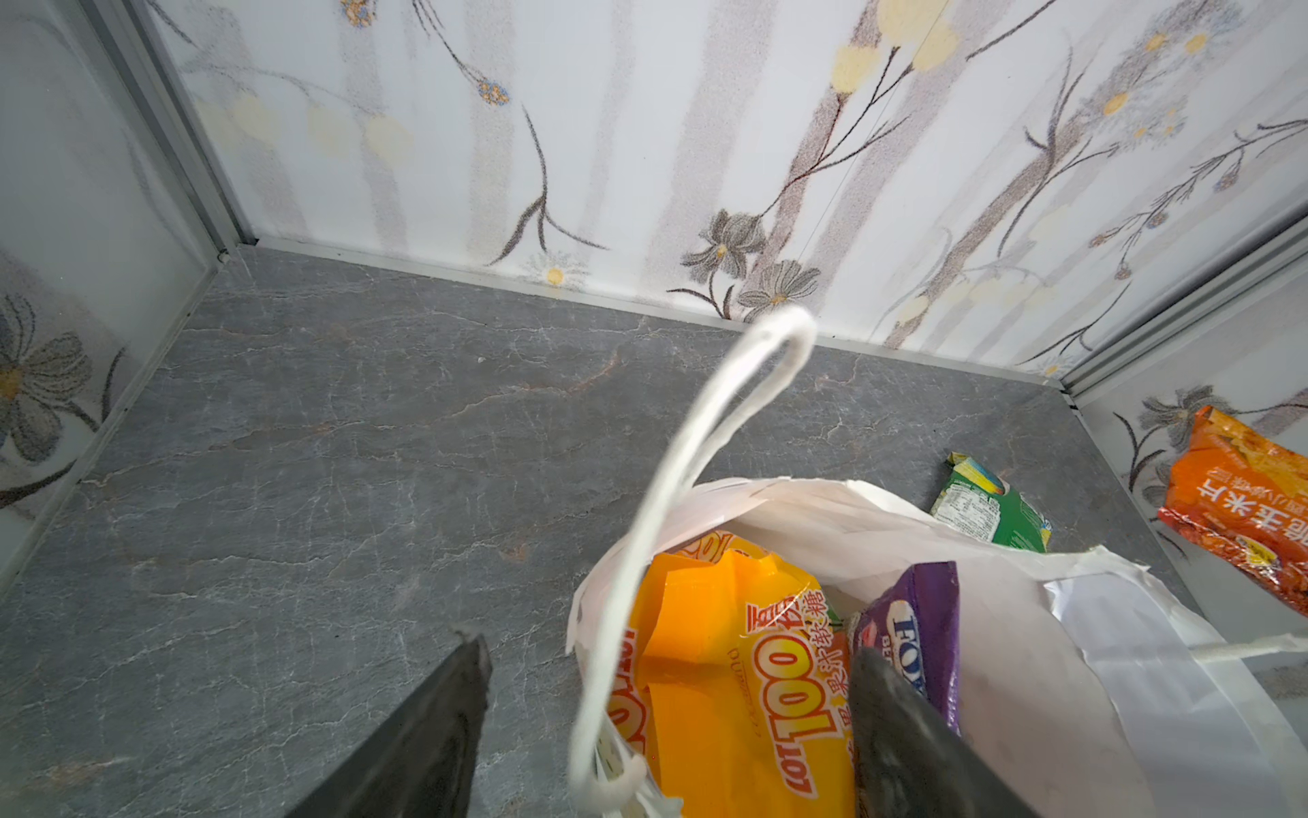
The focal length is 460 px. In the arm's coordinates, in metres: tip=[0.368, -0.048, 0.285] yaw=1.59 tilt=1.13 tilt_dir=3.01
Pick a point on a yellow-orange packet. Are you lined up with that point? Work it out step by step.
Yellow-orange packet: pixel (707, 673)
Going straight down, the gripper lands at: (538, 739)
Gap right in the picture: about 0.054 m
Gap up in the picture: about 0.015 m
Picture right, in the arm's axes = (cos(yaw), sin(yaw)) = (cos(1.59), sin(1.59)) = (-0.019, 1.000)
Picture up, in the arm's axes = (-sin(yaw), cos(yaw)) = (-1.000, -0.019)
Move = gap right * picture right + gap up * picture up = 0.054 * (-0.019, 1.000) + 0.015 * (-1.000, -0.019) = (-0.016, 0.054) m
Goal = tip + move = (0.368, -0.048) + (-0.016, 0.054) = (0.352, 0.006) m
Distance to move = sqrt((-0.016)^2 + 0.054^2) = 0.056 m
Lined up (within 0.02 m)? 0.056 >= 0.02, so no
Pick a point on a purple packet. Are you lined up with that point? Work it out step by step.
Purple packet: pixel (920, 622)
Going straight down, the gripper lands at: (538, 739)
Gap right in the picture: about 0.113 m
Gap up in the picture: about 0.024 m
Picture right, in the arm's axes = (cos(yaw), sin(yaw)) = (cos(1.59), sin(1.59)) = (-0.019, 1.000)
Picture up, in the arm's axes = (-sin(yaw), cos(yaw)) = (-1.000, -0.019)
Move = gap right * picture right + gap up * picture up = 0.113 * (-0.019, 1.000) + 0.024 * (-1.000, -0.019) = (-0.026, 0.113) m
Goal = tip + move = (0.368, -0.048) + (-0.026, 0.113) = (0.342, 0.065) m
Distance to move = sqrt((-0.026)^2 + 0.113^2) = 0.116 m
Lined up (within 0.02 m)? 0.116 >= 0.02, so no
